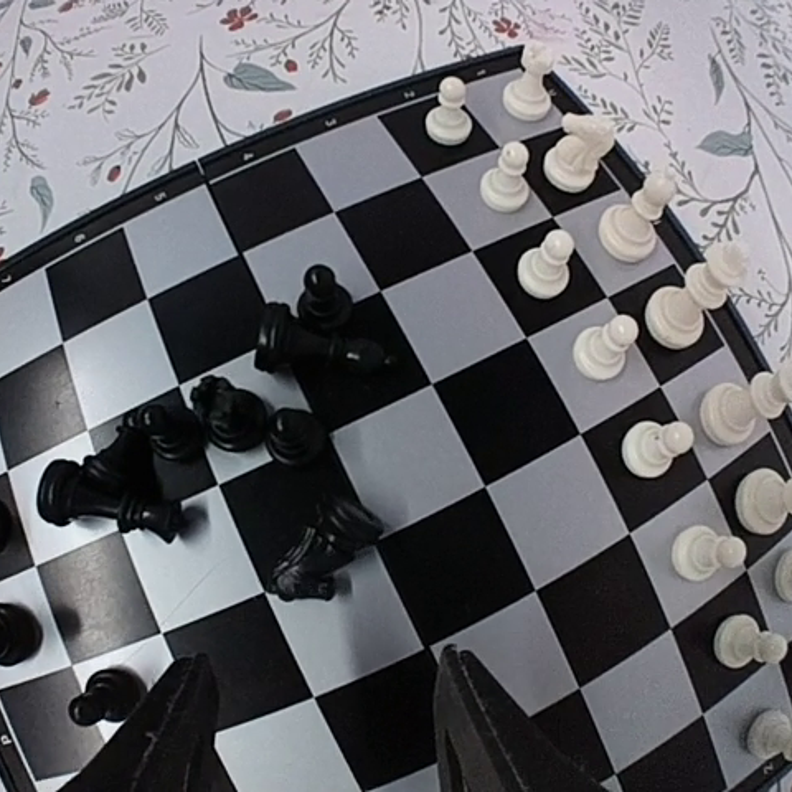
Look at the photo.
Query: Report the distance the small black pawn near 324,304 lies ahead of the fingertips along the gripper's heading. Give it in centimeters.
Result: 8.5 cm.
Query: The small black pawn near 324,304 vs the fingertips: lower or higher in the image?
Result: Higher.
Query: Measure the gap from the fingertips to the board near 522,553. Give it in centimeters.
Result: 7.0 cm.
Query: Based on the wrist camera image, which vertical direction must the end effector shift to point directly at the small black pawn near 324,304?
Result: Up.
